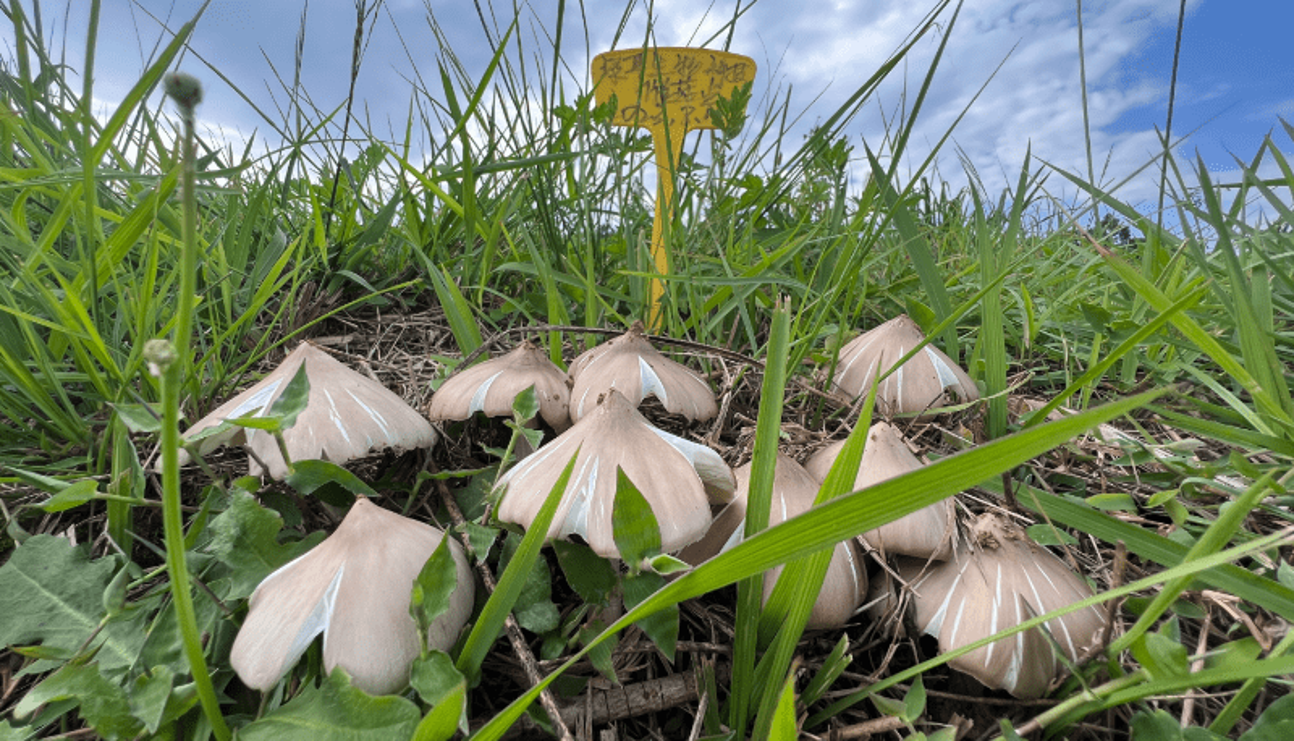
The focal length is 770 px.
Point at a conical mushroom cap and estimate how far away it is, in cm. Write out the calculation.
Location: (322, 419)
Endpoints: (186, 432), (429, 423)
Apparent size = √((429 − 186)² + (432 − 423)²) = 243 px
Real size ≈ 8.1 cm
Depth = focal length × real size ÷ apparent size = 770 × 8.1 ÷ 243 = 25.7 cm
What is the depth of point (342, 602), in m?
0.202
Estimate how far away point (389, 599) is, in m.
0.204
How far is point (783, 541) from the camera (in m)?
0.167
